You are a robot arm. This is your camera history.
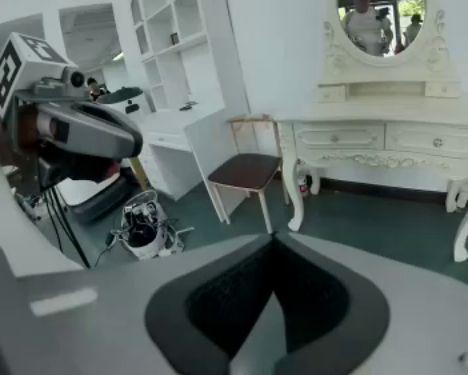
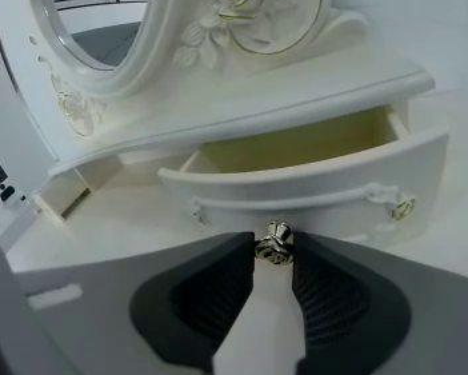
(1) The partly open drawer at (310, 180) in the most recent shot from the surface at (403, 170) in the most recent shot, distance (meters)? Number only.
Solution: 0.05
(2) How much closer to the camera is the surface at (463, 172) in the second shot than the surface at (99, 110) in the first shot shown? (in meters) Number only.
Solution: 0.09
